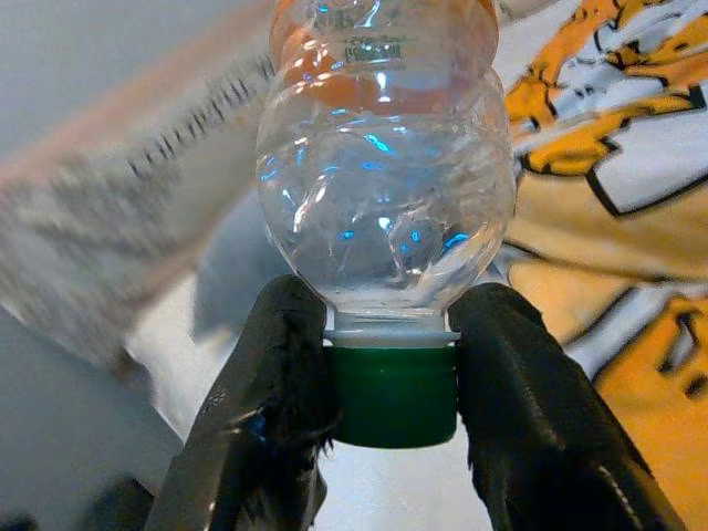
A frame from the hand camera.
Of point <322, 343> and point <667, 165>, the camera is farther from point <667, 165>.
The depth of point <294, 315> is 3.2 in.
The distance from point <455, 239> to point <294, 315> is 1.4 in.
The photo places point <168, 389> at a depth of 25.8 in.
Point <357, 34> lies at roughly 3.7 in from the camera.
